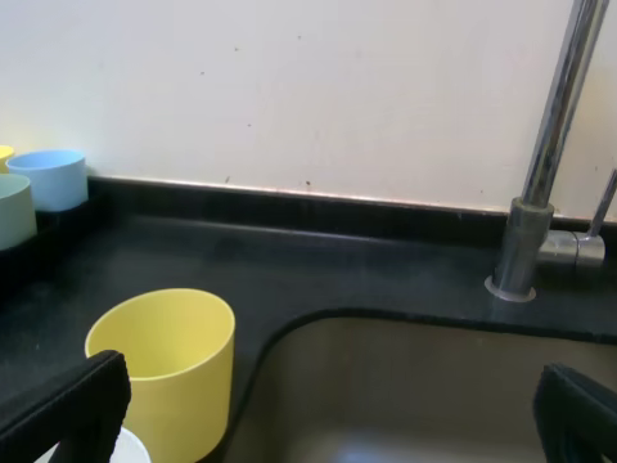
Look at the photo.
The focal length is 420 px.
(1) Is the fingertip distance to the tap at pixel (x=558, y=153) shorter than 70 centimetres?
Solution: Yep
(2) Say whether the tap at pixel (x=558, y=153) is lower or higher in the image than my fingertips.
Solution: Higher
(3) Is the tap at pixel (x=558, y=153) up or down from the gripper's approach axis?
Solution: Down
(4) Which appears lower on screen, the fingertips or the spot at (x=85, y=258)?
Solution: The fingertips
